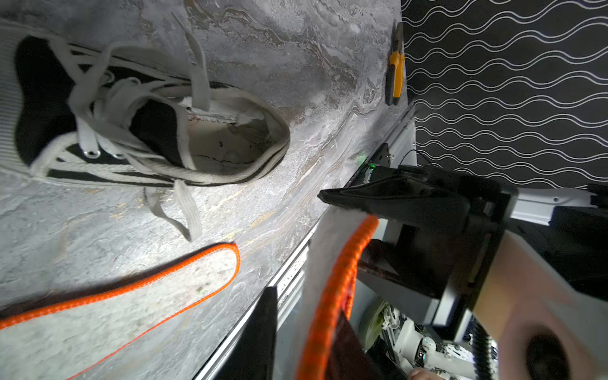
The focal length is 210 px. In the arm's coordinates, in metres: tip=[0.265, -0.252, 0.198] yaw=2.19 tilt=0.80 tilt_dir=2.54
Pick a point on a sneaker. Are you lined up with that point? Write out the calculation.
Sneaker: at (121, 116)
Where the gripper would land if it went straight down: (299, 299)
Offset right in the image: about -0.041 m
Offset up in the image: about 0.078 m
Image right, in the arm's axes = (cos(yaw), sin(yaw)) = (cos(2.19), sin(2.19)) = (-0.580, 0.814)
Image up, in the arm's axes = (-sin(yaw), cos(yaw)) = (-0.814, -0.580)
Move = offset right * image right + offset up * image up = -0.041 * (-0.580, 0.814) + 0.078 * (-0.814, -0.580) = (-0.040, -0.079) m
New position = tip + move = (0.265, -0.252) + (-0.040, -0.079) = (0.225, -0.331) m
Length of the move = sqrt((-0.040)^2 + (-0.079)^2) = 0.089 m
Lined up (within 0.02 m)? 0.089 >= 0.02, so no
